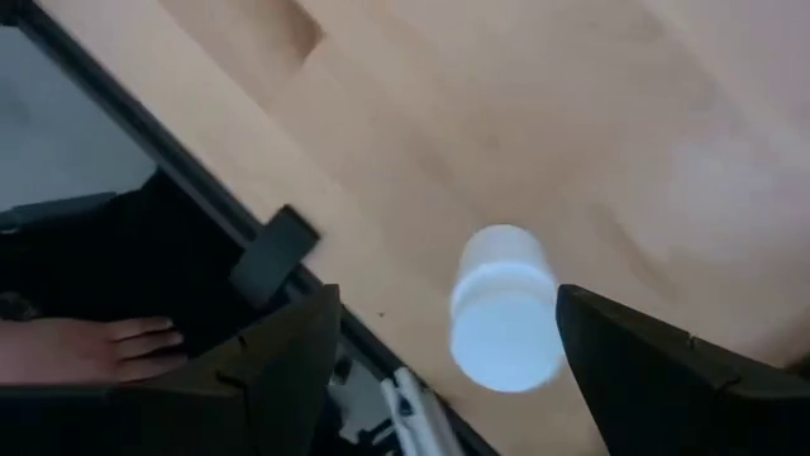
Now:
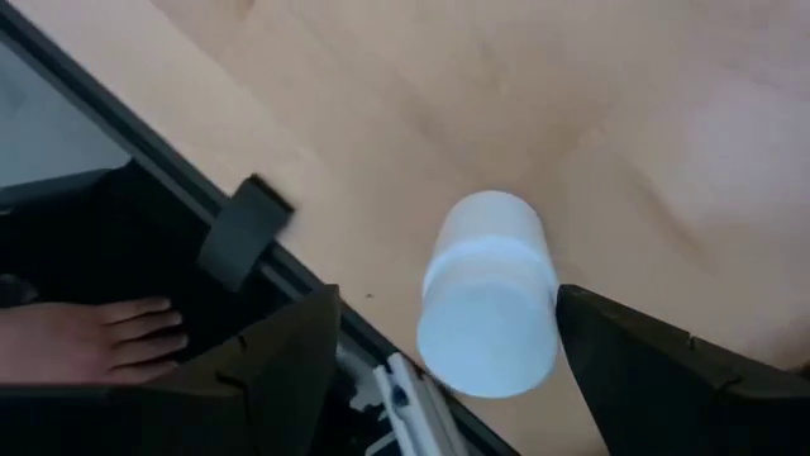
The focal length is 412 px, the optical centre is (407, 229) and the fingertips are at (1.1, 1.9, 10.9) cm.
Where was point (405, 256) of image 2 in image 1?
[422, 281]
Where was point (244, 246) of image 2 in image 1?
[273, 267]
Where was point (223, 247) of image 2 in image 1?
[253, 268]
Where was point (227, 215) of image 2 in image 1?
[260, 240]
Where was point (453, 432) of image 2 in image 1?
[452, 440]
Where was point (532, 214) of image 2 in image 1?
[536, 243]
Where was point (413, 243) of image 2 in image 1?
[429, 271]
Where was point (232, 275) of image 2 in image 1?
[260, 292]
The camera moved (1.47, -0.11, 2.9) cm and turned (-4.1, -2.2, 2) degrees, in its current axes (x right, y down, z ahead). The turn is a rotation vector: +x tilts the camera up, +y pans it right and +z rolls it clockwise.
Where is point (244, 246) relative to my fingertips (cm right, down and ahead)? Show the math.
Same point in image 1: (273, 267)
Lens distortion: small
Without the rotation = (273, 267) rotated by (4.1, 2.2, -2) degrees = (292, 241)
Disparity in x = 292 - 244 = 48 px
Pixels from centre = 292 - 407 = -115 px
Depth = (focal length · move right - pixels from centre · move ahead) / disparity = (412 · 1.47 - (-115) · 2.9) / 48 = (605.64 - (-333.5)) / 48 = 939.14 / 48 = 19.6 cm
Right of the camera = (x - centre x) · depth / focal length = (244 - 407) · 19.6 / 412 = -7.8 cm
Down from the camera = (y - centre y) · depth / focal length = (246 - 229) · 19.6 / 412 = 0.8 cm
From the fingertips = (right, down, depth) - fingertips = (-7.8, 0.8, 19.6) - (1.1, 1.9, 10.9) = (-8.9, -1.1, 8.7) cm
Between the fingers? no
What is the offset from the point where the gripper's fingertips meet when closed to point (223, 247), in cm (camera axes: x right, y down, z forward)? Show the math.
Same point in image 1: (253, 268)
Lens distortion: small
Without the rotation = (253, 268) rotated by (4.1, 2.2, -2) degrees = (272, 243)
Disparity in x = 272 - 223 = 49 px
Pixels from centre = 272 - 407 = -135 px
Depth = (focal length · move right - pixels from centre · move ahead) / disparity = (412 · 1.47 - (-135) · 2.9) / 49 = (605.64 - (-391.5)) / 49 = 997.14 / 49 = 20.3 cm
Right of the camera = (x - centre x) · depth / focal length = (223 - 407) · 20.3 / 412 = -9.1 cm
Down from the camera = (y - centre y) · depth / focal length = (247 - 229) · 20.3 / 412 = 0.9 cm
From the fingertips = (right, down, depth) - fingertips = (-9.1, 0.9, 20.3) - (1.1, 1.9, 10.9) = (-10.2, -1.0, 9.4) cm
Between the fingers? no
